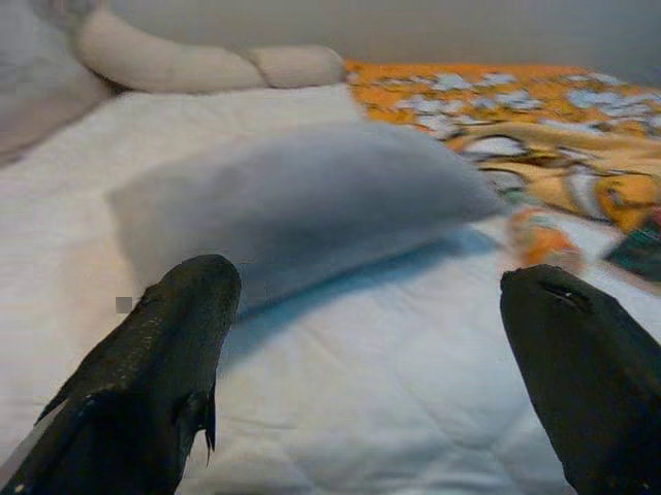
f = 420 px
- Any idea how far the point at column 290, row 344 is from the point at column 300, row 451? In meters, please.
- The distance is about 0.092 m.
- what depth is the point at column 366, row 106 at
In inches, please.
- Estimated at 40.8 in.
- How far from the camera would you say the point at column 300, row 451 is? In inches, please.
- I'd say 13.7 in.
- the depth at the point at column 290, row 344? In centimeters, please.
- 40.0 cm or so.
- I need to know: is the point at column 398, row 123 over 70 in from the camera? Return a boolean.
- False
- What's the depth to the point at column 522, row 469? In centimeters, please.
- The depth is 36.7 cm.
